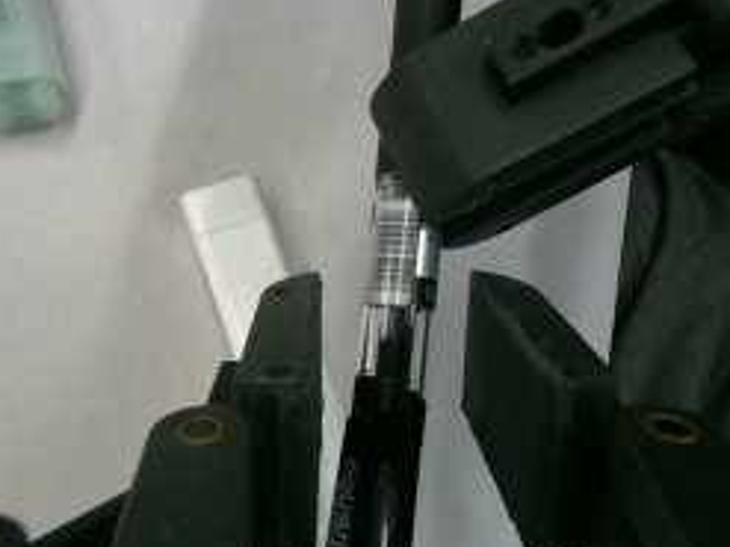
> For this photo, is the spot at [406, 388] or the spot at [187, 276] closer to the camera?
the spot at [406, 388]
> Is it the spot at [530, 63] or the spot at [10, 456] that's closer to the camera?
the spot at [530, 63]
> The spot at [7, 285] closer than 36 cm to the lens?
yes
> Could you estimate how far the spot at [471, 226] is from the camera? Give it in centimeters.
about 10.5 cm
